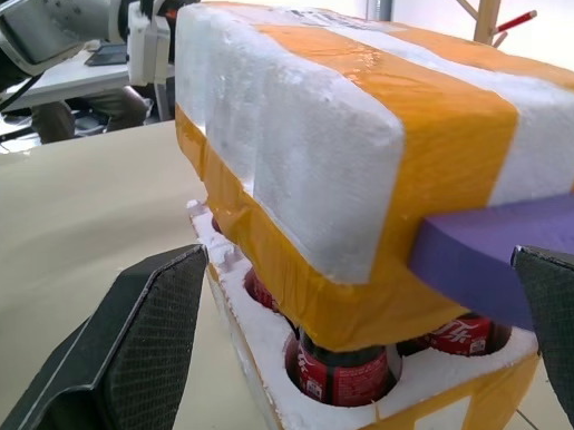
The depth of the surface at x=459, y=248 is 0.113 meters.
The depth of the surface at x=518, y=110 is 0.122 meters.
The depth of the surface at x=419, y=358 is 0.211 meters.
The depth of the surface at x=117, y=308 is 0.068 meters.
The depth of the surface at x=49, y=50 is 0.393 meters.
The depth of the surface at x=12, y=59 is 0.390 meters.
